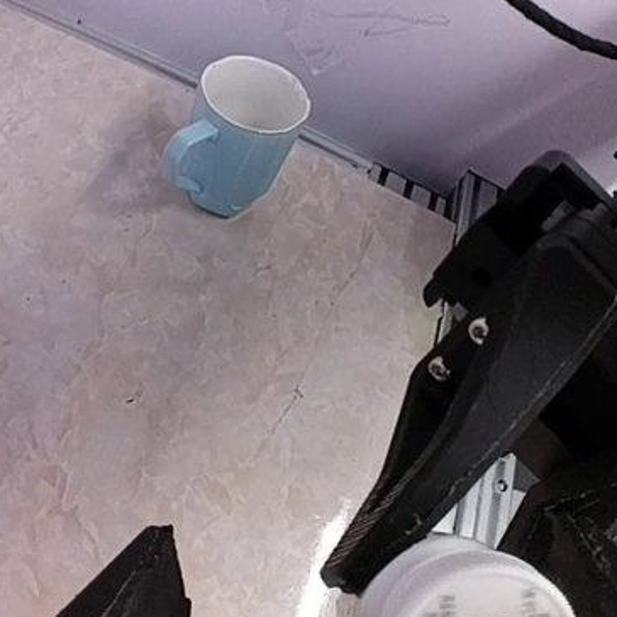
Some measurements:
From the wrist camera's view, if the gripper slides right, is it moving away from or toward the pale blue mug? away from
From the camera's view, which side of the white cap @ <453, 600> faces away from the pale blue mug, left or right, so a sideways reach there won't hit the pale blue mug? right
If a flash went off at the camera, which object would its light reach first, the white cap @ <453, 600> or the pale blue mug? the white cap
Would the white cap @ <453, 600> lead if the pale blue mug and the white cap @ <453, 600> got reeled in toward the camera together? yes
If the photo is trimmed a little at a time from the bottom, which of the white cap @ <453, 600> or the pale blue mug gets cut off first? the white cap
